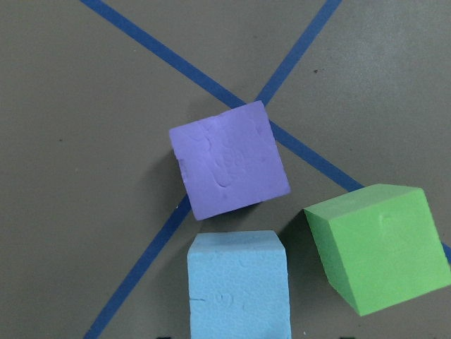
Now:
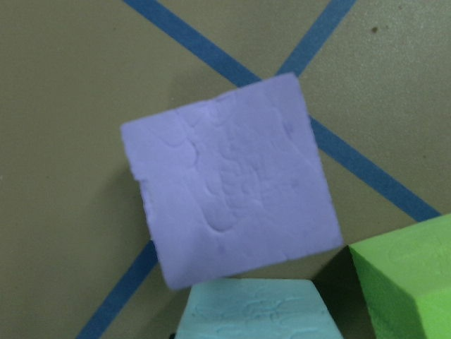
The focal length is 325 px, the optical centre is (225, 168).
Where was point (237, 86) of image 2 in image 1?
[231, 108]
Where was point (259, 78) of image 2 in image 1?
[244, 102]
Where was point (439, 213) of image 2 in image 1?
[363, 186]
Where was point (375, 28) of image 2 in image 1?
[316, 70]
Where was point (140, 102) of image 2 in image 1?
[169, 118]
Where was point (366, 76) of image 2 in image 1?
[311, 100]
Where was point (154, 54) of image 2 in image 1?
[178, 88]
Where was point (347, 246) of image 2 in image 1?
[302, 209]
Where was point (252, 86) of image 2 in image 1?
[239, 108]
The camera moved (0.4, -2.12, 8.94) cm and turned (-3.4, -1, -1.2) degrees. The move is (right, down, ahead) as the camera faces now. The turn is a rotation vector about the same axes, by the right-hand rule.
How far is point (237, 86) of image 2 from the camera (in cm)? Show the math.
Match in image 1: (231, 108)
Lens distortion: small
Corrected for the turn = (231, 108) rotated by (3.4, 1, 1.2) degrees = (238, 88)
Disparity in y = 88 − 86 = 2 px, too small to triangulate
Depth ≈ 16.2 cm
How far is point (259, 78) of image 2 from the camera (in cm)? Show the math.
Match in image 1: (244, 102)
Lens distortion: small
Corrected for the turn = (244, 102) rotated by (3.4, 1, 1.2) degrees = (252, 82)
Disparity in x = 252 − 259 = -7 px, too small to triangulate
Depth ≈ 16.1 cm
